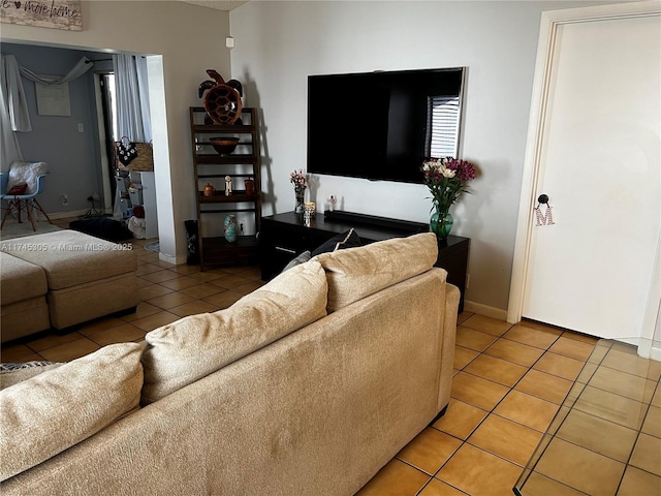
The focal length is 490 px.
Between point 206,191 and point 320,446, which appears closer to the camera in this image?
point 320,446

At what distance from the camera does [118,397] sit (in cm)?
105

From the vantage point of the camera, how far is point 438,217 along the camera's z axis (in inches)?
133

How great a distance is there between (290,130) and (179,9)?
55.0 inches

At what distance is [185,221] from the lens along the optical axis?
470 centimetres

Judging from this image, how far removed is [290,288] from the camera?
1549 millimetres

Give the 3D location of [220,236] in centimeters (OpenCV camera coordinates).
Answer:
(-112, -12, 501)

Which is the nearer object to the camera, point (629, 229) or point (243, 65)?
point (629, 229)

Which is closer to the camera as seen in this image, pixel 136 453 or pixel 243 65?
pixel 136 453

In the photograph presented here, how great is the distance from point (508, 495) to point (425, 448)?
1.25ft

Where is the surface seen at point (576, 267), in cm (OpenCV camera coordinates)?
(159, 12, 319)

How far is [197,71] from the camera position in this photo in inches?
179

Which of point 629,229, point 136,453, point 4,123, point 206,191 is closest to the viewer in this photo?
point 136,453

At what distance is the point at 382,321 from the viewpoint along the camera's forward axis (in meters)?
1.77

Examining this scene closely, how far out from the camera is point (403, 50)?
3609 mm

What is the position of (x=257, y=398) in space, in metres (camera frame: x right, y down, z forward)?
(-0.19, 0.40, 1.31)

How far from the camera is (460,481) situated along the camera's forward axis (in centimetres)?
196

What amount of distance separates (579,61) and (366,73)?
1.48 m

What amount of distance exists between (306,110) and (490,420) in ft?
9.77

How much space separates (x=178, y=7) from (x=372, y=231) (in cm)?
262

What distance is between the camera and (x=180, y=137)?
4.52 metres

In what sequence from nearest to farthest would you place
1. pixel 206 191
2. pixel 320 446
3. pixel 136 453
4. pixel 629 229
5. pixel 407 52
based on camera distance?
pixel 136 453 → pixel 320 446 → pixel 629 229 → pixel 407 52 → pixel 206 191

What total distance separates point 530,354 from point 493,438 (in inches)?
37.2
